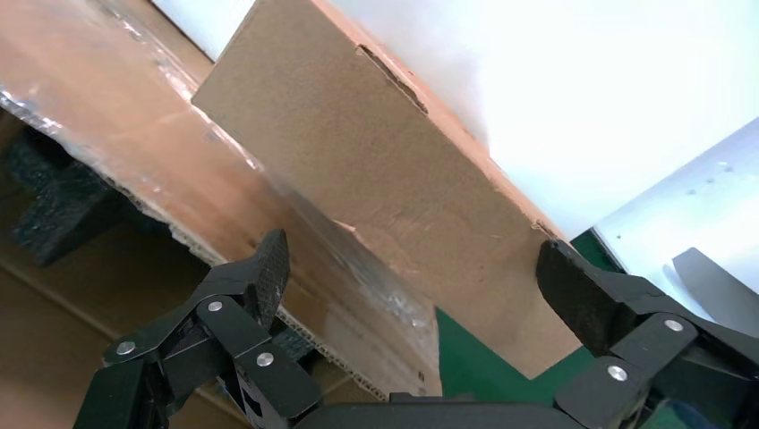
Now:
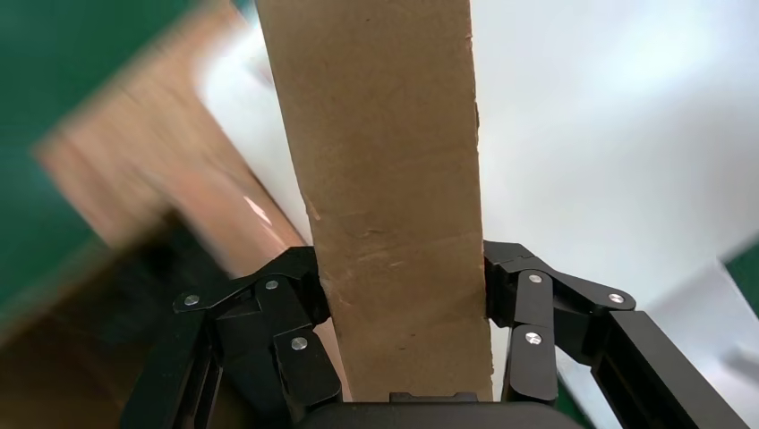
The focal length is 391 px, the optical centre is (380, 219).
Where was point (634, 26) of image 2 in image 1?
out of view
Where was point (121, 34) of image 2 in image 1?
out of view
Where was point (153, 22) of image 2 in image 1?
out of view
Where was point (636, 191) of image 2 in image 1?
out of view
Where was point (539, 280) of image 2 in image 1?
on the gripper
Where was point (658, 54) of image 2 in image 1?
out of view
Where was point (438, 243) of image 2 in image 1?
moved
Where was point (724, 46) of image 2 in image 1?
out of view
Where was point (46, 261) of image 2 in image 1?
out of view
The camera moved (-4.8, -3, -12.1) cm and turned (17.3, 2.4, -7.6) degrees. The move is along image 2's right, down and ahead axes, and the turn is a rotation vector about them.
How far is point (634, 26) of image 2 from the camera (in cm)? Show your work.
Match in image 1: out of view, so can't triangulate
Estimated depth ≈ 38.6 cm
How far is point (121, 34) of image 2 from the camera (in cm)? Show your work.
Match in image 1: out of view, so can't triangulate
Estimated depth ≈ 37.7 cm
